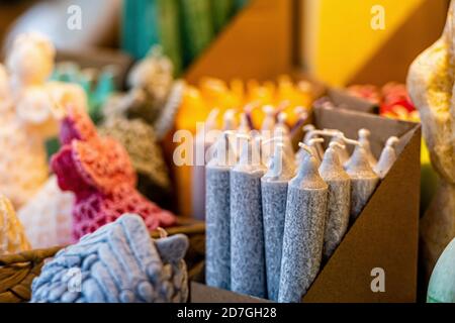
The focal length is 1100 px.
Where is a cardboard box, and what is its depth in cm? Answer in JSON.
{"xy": [371, 227], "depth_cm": 70.5}
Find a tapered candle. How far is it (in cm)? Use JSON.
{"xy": [247, 224], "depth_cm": 72.9}
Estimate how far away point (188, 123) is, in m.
1.003
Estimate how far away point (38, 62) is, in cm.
89.0
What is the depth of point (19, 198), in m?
0.879
